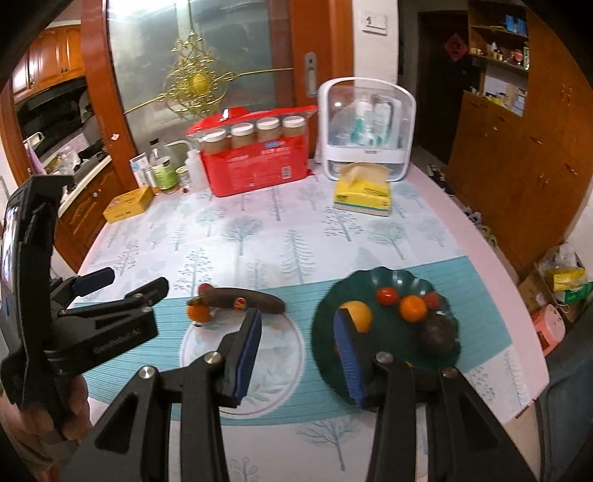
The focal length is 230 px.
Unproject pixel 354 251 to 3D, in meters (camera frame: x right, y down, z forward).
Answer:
(0.112, -0.008, 0.441)

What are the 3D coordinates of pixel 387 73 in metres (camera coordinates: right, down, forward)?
(0.295, -0.599, 0.523)

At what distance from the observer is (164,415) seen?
2.12 inches

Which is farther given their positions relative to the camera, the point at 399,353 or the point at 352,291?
the point at 352,291

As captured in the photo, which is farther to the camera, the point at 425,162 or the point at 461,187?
the point at 425,162

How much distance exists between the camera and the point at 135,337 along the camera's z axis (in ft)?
0.35

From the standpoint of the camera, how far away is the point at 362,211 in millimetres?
513

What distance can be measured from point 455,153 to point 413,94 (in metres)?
1.36

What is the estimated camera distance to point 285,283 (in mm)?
399

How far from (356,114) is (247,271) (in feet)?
1.62

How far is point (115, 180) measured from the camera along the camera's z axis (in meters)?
1.27

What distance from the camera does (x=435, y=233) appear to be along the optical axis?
1.516ft

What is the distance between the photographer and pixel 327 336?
0.31 m

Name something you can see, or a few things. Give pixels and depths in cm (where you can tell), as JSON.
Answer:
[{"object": "avocado", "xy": [437, 336], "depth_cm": 25.5}, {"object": "yellow citrus", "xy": [358, 315]}, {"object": "small fruit", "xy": [199, 312], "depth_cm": 33.0}, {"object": "desk", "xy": [259, 230], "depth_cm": 49.6}, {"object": "green plate", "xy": [395, 339], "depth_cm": 30.5}, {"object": "dark overripe banana", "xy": [241, 300], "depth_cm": 34.5}]

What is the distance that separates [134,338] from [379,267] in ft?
1.19

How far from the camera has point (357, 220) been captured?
0.50 meters

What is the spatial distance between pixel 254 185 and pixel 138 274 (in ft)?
1.26

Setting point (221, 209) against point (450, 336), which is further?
point (221, 209)
